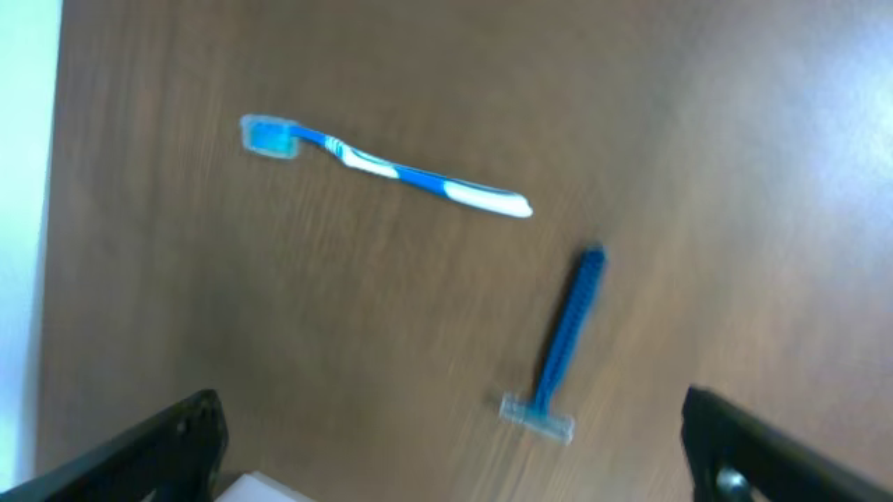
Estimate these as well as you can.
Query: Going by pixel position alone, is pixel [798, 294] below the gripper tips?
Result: no
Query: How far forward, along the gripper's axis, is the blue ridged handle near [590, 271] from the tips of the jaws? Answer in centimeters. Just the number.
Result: 16.0
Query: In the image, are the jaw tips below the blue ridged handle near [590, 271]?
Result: yes
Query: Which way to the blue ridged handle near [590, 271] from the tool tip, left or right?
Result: right
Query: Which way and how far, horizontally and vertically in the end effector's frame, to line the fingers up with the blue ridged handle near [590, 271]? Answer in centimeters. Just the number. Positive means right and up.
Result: (8.4, -4.8)
